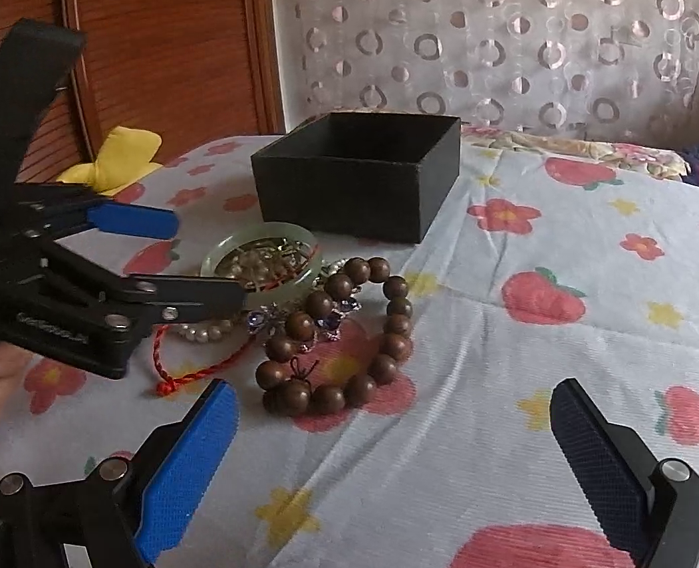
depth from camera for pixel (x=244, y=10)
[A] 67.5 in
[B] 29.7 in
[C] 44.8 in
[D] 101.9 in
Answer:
[C] 44.8 in
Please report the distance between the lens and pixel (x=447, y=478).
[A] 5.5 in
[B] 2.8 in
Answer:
[A] 5.5 in
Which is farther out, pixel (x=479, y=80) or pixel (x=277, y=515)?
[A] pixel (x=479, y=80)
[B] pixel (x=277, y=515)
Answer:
[A] pixel (x=479, y=80)
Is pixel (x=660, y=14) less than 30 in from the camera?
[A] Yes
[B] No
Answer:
[B] No
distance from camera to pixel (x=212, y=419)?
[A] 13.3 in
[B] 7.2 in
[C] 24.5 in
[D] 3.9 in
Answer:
[D] 3.9 in
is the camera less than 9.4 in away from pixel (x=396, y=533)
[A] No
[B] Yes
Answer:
[B] Yes
